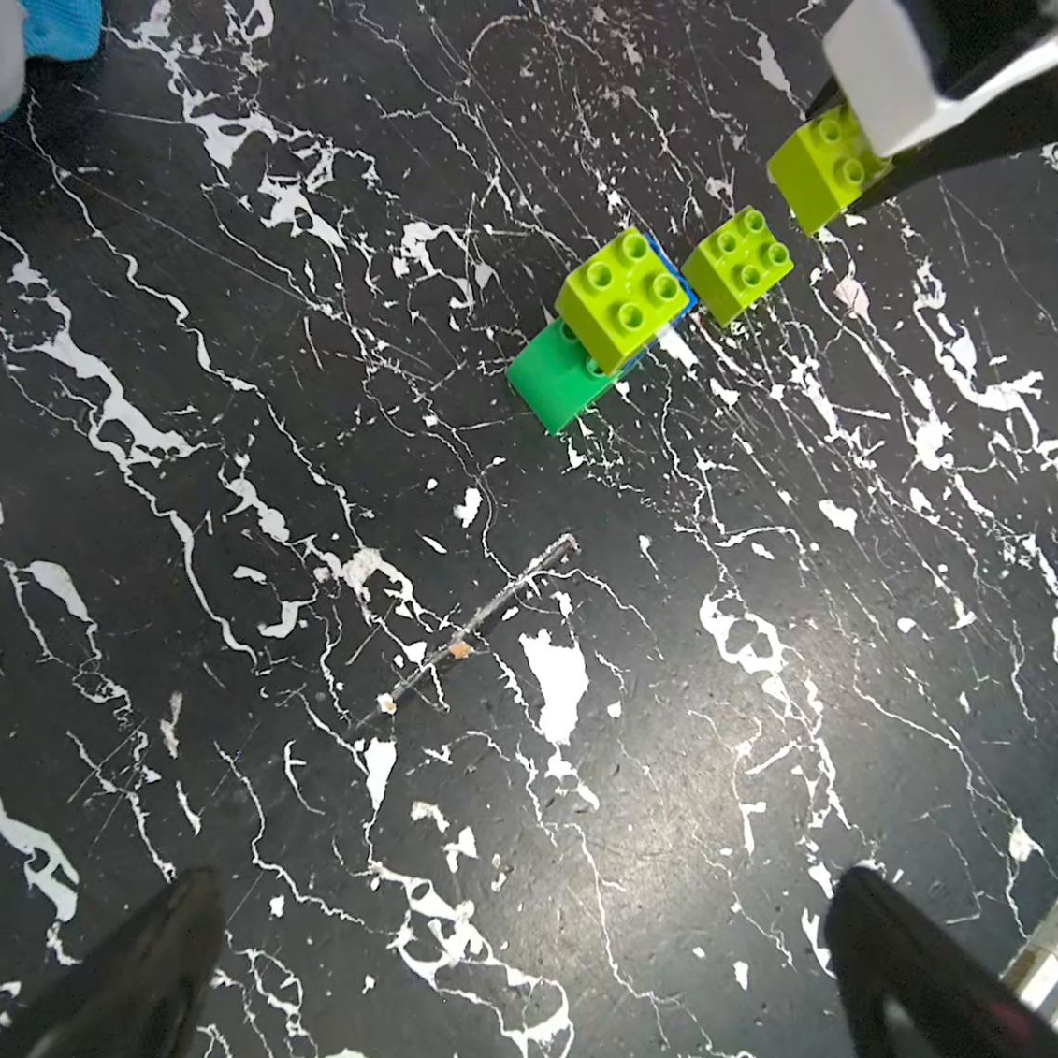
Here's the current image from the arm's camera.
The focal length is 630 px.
- How much is the width of the top lime brick at pixel column 622, row 297?
- roughly 3.6 cm
- Work out how far the top lime brick at pixel column 622, row 297 is from the camera's viewpoint.
- roughly 20.8 cm
- Depth of the lego at pixel column 734, row 267 from the viewer?
- roughly 23.8 cm
